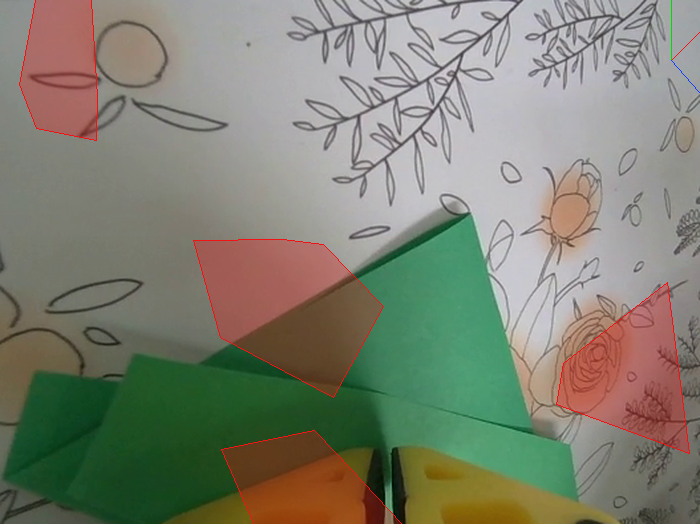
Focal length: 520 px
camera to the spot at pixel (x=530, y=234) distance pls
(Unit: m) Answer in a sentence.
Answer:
The distance between the camera and the spot at pixel (x=530, y=234) comes out to 0.107 m.
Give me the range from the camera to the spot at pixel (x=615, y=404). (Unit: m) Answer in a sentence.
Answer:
In camera coordinates, the spot at pixel (x=615, y=404) has a depth of 0.131 m.
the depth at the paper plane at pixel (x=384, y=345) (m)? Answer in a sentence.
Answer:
The paper plane at pixel (x=384, y=345) is at a depth of 0.091 m.
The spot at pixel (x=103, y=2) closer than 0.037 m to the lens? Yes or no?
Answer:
no
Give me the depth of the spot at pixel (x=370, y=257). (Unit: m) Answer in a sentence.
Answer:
The spot at pixel (x=370, y=257) appears at a camera distance of 0.088 m.
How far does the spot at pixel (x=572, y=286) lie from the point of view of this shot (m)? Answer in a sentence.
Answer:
In camera coordinates, the spot at pixel (x=572, y=286) has a depth of 0.116 m.
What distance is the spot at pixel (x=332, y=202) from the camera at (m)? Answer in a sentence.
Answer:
The estimated depth of the spot at pixel (x=332, y=202) from the camera is 0.084 m.
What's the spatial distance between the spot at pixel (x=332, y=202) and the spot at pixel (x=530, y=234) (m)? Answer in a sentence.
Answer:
Measured point to point, the spot at pixel (x=332, y=202) and the spot at pixel (x=530, y=234) are 0.047 m apart.
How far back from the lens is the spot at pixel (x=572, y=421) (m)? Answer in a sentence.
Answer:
The spot at pixel (x=572, y=421) is at a depth of 0.122 m.
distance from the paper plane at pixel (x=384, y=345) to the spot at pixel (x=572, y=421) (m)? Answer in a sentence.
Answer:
The Euclidean distance from the paper plane at pixel (x=384, y=345) to the spot at pixel (x=572, y=421) measures 0.063 m.
